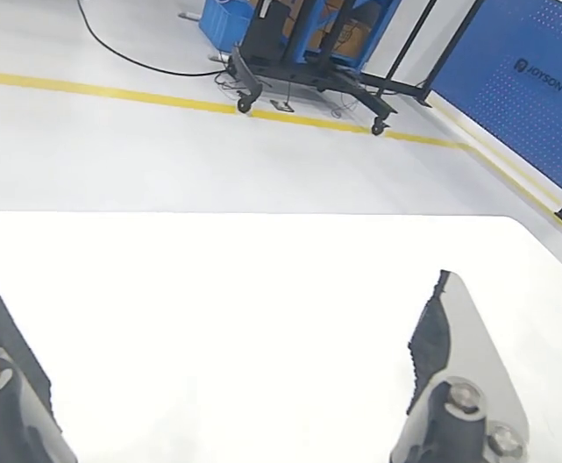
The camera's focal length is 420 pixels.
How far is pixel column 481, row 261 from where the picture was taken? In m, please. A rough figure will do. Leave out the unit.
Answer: 0.6
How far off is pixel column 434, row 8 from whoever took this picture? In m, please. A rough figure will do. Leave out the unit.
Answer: 3.2
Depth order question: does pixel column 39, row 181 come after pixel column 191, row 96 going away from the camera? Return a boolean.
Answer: False
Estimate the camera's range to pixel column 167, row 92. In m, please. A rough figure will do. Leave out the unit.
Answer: 2.0
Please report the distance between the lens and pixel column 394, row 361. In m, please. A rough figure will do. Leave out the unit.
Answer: 0.4
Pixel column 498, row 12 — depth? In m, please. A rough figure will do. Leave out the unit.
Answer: 3.3
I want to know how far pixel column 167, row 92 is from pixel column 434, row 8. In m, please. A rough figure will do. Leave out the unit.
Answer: 2.2
